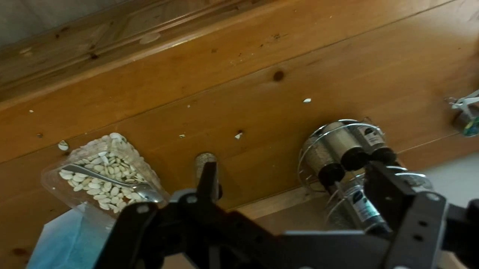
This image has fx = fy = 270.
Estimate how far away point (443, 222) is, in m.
0.09
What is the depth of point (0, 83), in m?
0.68
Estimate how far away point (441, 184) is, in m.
0.66
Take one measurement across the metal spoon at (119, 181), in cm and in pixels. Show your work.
Physical size ~ 15.5 cm
Opposite edges: (71, 164), (162, 197)
Apparent size = sqrt((162 - 71)**2 + (197 - 164)**2) = 97 px
